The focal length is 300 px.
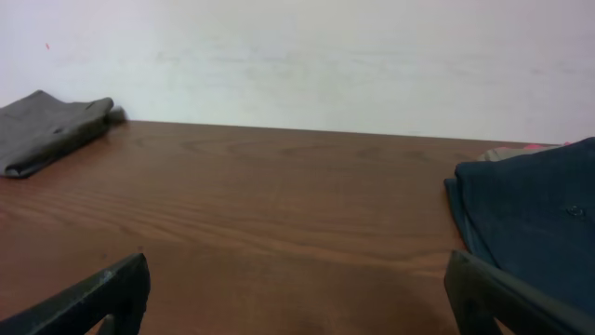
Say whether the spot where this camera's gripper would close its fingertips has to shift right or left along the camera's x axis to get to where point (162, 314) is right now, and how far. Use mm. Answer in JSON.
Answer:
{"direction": "left", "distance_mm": 120}

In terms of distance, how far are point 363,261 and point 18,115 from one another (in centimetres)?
73.2

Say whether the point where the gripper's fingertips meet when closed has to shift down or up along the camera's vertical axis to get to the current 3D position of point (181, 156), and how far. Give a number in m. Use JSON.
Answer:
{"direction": "up", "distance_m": 0.052}

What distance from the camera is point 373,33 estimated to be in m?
0.501

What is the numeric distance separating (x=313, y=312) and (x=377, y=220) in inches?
6.02

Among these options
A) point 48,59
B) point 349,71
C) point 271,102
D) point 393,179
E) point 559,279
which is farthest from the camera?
point 48,59

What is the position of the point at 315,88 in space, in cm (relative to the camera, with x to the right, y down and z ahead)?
(3.9, -14.6, 56.9)

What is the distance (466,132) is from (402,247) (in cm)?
33.3

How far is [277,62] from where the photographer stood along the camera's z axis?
1.835 ft

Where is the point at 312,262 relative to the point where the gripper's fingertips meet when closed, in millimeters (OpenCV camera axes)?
(19, 68, 226)

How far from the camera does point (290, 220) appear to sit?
382 mm

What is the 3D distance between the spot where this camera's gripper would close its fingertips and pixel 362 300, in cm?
21.5

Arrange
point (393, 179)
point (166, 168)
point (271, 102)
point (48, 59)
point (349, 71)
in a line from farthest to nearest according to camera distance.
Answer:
point (48, 59) → point (271, 102) → point (349, 71) → point (166, 168) → point (393, 179)

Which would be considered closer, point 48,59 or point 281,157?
point 281,157

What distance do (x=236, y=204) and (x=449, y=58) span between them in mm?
418

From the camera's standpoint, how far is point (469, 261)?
0.083 metres

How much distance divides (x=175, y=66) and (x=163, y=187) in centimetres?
28.3

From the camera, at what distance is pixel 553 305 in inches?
2.41

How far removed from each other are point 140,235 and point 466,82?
552mm

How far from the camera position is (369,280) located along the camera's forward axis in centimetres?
29.9

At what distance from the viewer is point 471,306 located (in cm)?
7.9

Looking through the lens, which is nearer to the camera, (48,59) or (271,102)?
(271,102)

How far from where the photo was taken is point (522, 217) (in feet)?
1.151

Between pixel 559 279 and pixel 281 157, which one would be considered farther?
pixel 281 157

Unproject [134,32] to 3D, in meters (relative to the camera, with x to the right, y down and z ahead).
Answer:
(-0.316, -0.264, 0.588)

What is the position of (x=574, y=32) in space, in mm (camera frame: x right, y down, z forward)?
(420, -202, 451)

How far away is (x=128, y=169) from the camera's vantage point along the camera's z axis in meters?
0.500
